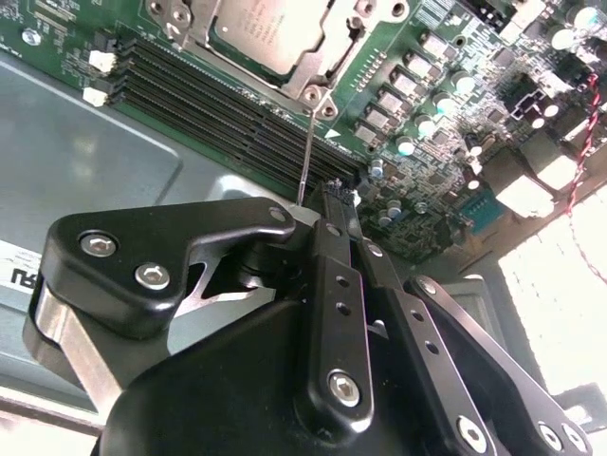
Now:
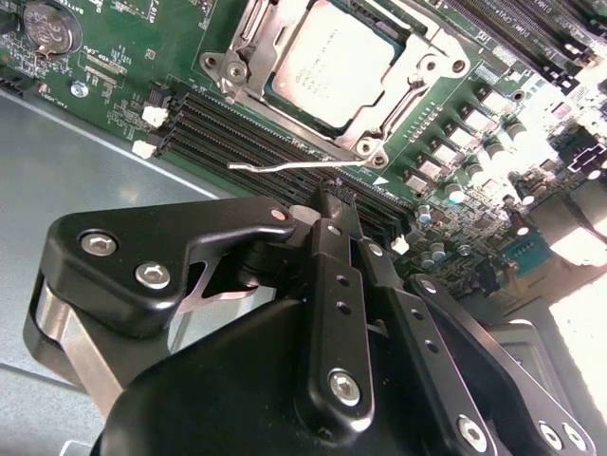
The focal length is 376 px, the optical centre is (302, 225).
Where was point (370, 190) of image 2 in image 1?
[322, 143]
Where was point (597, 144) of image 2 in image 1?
[536, 90]
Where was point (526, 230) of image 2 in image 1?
[477, 184]
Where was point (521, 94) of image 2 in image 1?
[462, 40]
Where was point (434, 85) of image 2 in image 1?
[375, 30]
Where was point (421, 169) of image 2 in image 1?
[369, 119]
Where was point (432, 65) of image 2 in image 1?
[370, 7]
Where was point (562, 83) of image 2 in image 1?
[498, 24]
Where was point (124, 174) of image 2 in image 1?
[78, 123]
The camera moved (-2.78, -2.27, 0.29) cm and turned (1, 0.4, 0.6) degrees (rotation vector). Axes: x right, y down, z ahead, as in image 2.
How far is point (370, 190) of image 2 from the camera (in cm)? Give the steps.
Same point in image 1: (322, 143)
Lens distortion: small
With the camera's turn undone = (322, 143) rotated by (-1, -0.4, -0.6) degrees = (318, 150)
Parallax in x = 318 - 370 = -52 px
Pixels from centre = 318 - 302 = 16 px
Depth = (focal length * move right - pixels from centre * move ahead) / parallax = (376 * (-2.78) - 16 * 0.29) / (-52) = (-1045.28 - 4.64) / (-52) = -1049.92 / (-52) = 20.2 cm
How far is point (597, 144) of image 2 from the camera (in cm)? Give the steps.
Same point in image 1: (536, 90)
Lens distortion: small
With the camera's turn undone = (536, 90) rotated by (-1, -0.4, -0.6) degrees = (530, 96)
Parallax in x = 530 - 597 = -67 px
Pixels from centre = 530 - 302 = 228 px
Depth = (focal length * move right - pixels from centre * move ahead) / parallax = (376 * (-2.78) - 228 * 0.29) / (-67) = (-1045.28 - 66.12) / (-67) = -1111.4 / (-67) = 16.6 cm
